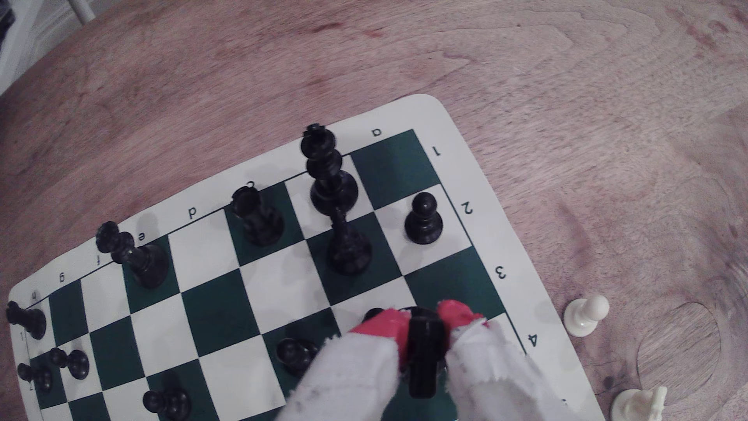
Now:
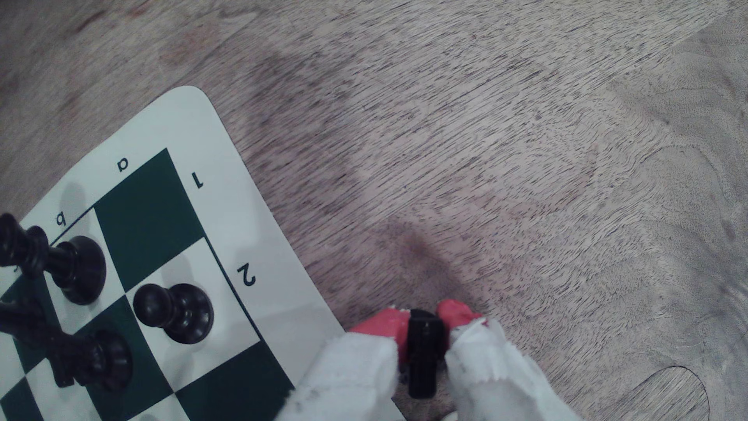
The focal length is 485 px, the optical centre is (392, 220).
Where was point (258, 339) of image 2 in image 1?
[470, 245]
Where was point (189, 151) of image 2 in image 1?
[430, 133]
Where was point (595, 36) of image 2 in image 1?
[662, 109]
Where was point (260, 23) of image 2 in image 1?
[472, 68]
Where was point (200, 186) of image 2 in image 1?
[438, 155]
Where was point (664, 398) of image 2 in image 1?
[691, 321]
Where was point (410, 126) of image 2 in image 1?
[561, 144]
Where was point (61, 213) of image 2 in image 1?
hidden
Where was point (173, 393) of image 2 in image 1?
[402, 276]
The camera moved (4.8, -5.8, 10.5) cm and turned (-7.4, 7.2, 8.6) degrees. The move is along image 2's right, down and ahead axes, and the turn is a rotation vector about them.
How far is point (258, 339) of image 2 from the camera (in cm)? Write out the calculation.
Same point in image 1: (470, 245)
Lens distortion: too large to triangulate
Depth by eye ≈ 13.5 cm
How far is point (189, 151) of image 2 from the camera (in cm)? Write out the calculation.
Same point in image 1: (430, 133)
Lens distortion: too large to triangulate
Depth by eye ≈ 15.1 cm
